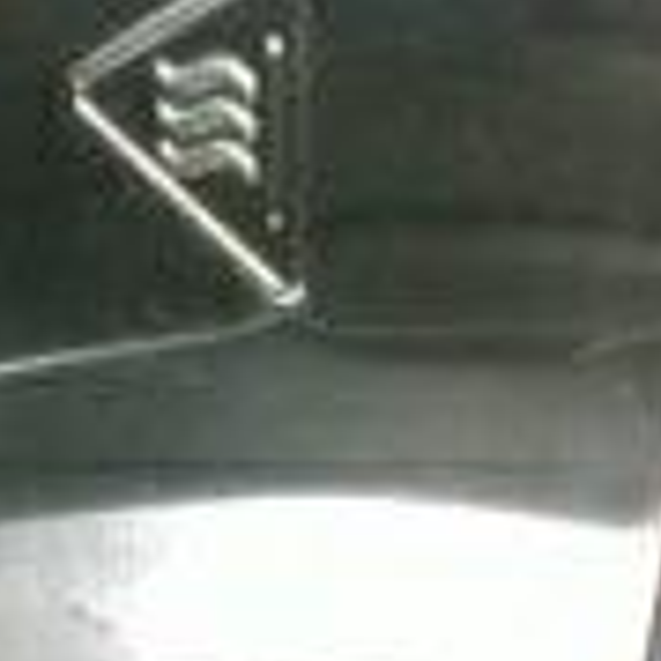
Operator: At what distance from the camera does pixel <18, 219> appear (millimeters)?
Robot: I'd estimate 131 mm.
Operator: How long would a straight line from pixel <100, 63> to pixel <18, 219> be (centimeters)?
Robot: Somewhere around 2.5 cm.
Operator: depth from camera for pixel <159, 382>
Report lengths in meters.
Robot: Estimated at 0.130 m.
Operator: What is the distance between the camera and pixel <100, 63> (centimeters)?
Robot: It's roughly 11.5 cm from the lens.
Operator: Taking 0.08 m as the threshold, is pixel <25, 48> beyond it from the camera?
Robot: yes
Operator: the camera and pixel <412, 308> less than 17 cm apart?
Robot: yes
